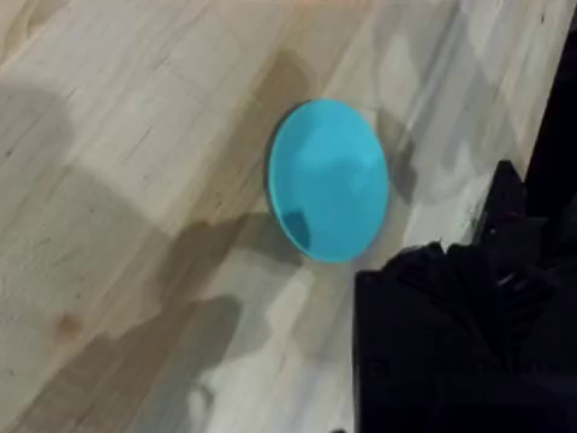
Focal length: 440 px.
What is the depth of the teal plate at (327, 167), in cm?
30.9
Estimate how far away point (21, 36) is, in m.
0.19
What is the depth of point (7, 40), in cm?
18.6
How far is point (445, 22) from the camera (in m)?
0.43
